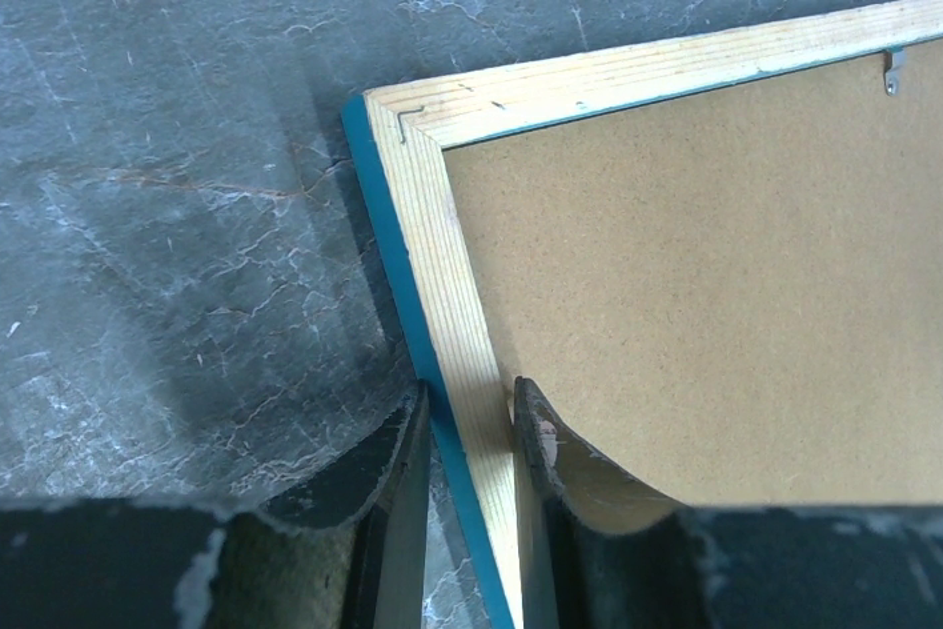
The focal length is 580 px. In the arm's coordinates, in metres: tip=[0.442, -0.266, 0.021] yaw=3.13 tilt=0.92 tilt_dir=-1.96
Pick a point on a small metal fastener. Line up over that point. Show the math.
Small metal fastener: at (895, 56)
Where the gripper would land: (471, 393)
Offset right in the picture ≈ 0.174 m
Offset up in the picture ≈ 0.114 m
Picture right, in the arm's axes = (cos(yaw), sin(yaw)) = (cos(3.13), sin(3.13)) = (-1.000, 0.012)
Picture up, in the arm's axes = (-sin(yaw), cos(yaw)) = (-0.012, -1.000)
Move = offset right × picture right + offset up × picture up = 0.174 × (-1.000, 0.012) + 0.114 × (-0.012, -1.000) = (-0.175, -0.112) m
Goal = tip + move = (0.442, -0.266) + (-0.175, -0.112) = (0.267, -0.378) m
Distance to move = √((-0.175)² + (-0.112)²) = 0.208 m
Lined up to begin with (within 0.02 m)? 0.208 ≥ 0.02, so no
